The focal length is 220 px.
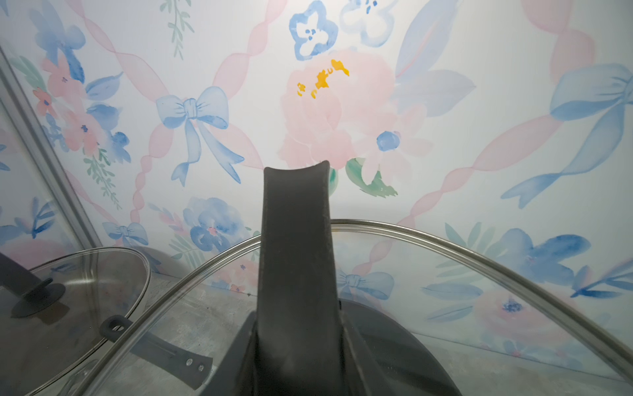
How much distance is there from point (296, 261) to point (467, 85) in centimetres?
31.1

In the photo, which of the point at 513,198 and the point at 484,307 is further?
the point at 484,307

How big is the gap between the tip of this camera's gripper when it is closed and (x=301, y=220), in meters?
0.042

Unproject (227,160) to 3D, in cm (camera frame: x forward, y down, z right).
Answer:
(40.2, -6.4, -13.6)

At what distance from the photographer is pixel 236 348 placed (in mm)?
74

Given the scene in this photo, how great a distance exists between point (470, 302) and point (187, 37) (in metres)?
0.617

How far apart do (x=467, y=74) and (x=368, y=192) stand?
18.5cm

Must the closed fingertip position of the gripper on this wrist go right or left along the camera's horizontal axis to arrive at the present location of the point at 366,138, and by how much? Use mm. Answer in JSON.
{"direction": "right", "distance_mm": 94}

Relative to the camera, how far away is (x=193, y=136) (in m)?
0.400

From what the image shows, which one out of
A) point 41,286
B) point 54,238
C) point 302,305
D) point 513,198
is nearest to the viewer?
point 302,305

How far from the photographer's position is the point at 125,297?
0.428 metres

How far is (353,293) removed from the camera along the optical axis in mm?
448

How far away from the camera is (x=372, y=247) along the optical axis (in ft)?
1.305

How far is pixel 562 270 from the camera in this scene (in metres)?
0.326

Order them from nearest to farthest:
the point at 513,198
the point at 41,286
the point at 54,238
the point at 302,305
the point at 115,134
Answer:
1. the point at 302,305
2. the point at 513,198
3. the point at 41,286
4. the point at 115,134
5. the point at 54,238

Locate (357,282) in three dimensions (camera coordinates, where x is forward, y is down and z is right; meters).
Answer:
(0.436, 0.155, 0.108)

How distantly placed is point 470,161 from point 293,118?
25.8 centimetres

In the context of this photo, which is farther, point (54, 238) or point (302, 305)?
point (54, 238)

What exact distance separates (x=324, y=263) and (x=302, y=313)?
0.021 m

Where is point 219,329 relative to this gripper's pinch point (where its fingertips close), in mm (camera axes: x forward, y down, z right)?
(340, 190, -165)

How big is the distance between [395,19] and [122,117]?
0.486m

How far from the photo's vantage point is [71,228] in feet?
1.852

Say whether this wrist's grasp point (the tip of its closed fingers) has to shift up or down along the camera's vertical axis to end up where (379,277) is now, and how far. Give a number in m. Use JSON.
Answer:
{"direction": "down", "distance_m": 0.088}

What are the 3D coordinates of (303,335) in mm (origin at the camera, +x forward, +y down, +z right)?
(79, 46, 0)

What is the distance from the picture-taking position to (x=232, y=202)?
0.436 metres

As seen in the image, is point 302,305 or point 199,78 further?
point 199,78

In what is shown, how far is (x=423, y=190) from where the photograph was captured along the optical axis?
1.101ft
